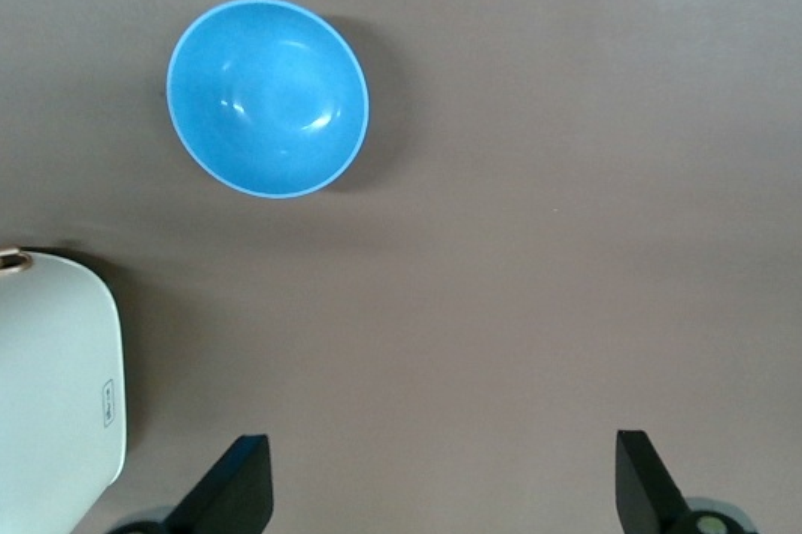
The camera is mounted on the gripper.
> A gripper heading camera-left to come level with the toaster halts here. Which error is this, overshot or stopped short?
stopped short
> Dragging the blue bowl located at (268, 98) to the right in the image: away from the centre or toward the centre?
toward the centre
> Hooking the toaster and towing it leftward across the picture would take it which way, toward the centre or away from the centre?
away from the centre
